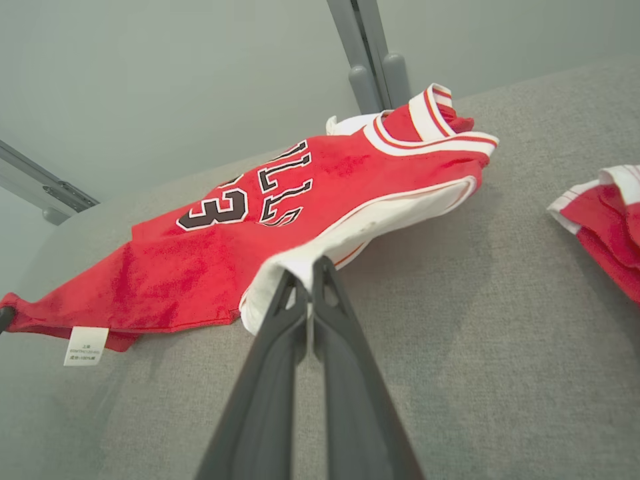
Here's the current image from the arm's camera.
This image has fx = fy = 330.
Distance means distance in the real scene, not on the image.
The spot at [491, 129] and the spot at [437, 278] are 0.166 metres apart.
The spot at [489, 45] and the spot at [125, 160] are 0.957 metres apart.
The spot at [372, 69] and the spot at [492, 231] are 0.544 metres apart.
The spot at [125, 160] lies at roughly 0.930 metres from the camera.
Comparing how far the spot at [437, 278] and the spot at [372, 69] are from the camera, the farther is the spot at [372, 69].
